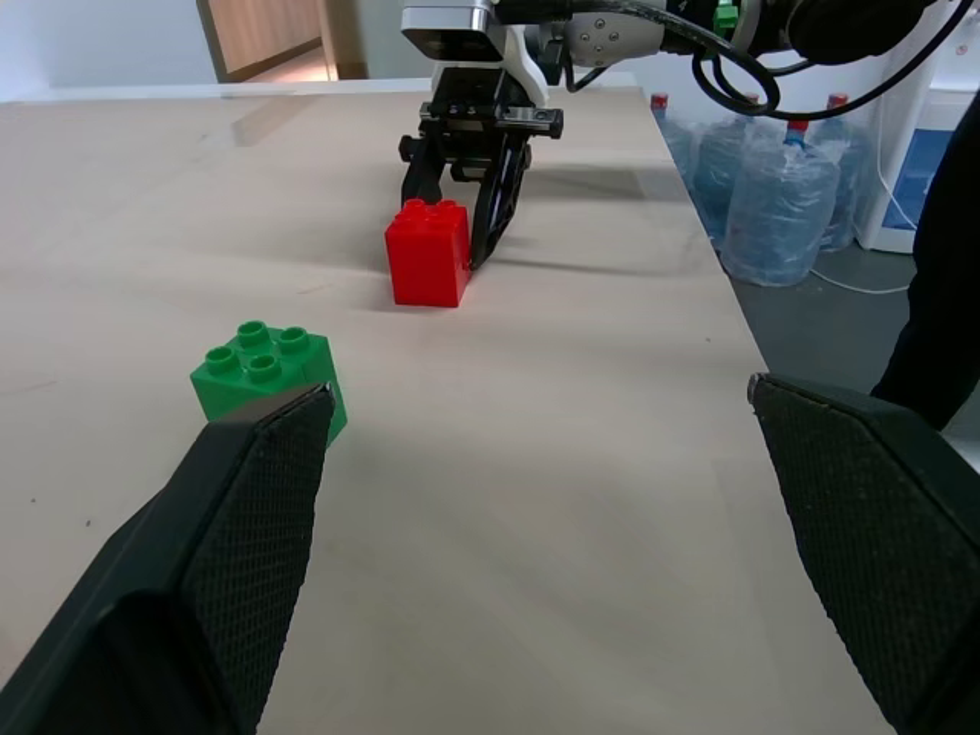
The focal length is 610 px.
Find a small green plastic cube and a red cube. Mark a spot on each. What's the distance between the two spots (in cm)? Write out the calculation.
Small green plastic cube: at (267, 360), depth ≈ 18.3 cm
Red cube: at (426, 238), depth ≈ 25.8 cm
Gap across the image ≈ 6.7 cm
Depth gap = 25.8 - 18.3 = 7.5 cm
Total distance = √(gap across the image² + depth gap²) = √(6.7² + 7.5²) = 10.1 cm
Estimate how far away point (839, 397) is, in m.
0.082
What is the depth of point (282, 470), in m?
0.078
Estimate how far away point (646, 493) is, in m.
0.179
